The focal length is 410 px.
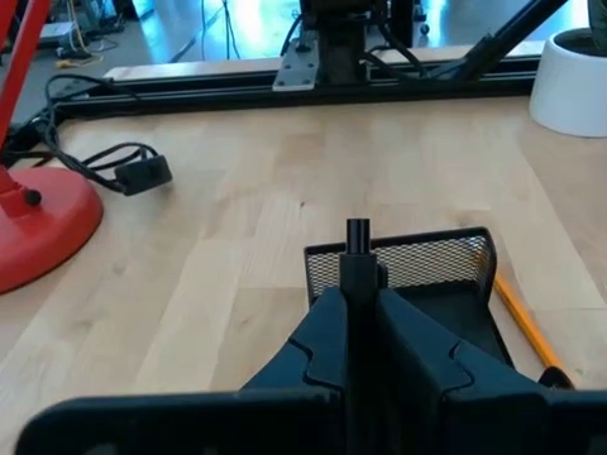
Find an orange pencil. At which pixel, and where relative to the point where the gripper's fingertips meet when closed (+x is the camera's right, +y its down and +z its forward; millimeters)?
(522, 320), offset (113, 34, 122)

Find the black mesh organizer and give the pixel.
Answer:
[428,263]

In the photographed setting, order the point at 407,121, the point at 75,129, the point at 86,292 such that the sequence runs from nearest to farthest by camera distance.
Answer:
the point at 86,292
the point at 407,121
the point at 75,129

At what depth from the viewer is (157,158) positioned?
0.370 metres

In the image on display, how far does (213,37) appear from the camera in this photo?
345.3 centimetres

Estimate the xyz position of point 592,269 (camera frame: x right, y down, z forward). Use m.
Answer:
(0.190, 0.028, 0.258)

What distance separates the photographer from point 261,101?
492 mm

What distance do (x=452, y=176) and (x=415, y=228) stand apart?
7.6 cm

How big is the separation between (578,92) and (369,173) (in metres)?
0.201

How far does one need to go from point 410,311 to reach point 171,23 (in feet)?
15.317

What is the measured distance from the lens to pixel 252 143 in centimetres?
43.6

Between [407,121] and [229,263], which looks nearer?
[229,263]

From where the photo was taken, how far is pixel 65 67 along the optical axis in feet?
11.157

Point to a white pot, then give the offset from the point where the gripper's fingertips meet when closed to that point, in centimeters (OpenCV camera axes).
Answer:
(598,76), offset (23.9, -15.1, 23.1)

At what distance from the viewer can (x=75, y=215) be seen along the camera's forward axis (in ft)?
1.108

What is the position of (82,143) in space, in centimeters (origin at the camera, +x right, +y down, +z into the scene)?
(-25.2, -9.6, 47.9)

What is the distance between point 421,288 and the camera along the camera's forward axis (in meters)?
0.256

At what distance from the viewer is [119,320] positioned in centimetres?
27.7

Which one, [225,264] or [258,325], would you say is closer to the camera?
[258,325]

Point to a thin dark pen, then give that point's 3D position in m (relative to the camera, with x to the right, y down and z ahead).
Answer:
(355, 238), at (0.014, 0.003, 0.107)

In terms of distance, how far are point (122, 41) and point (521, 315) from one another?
4.357m
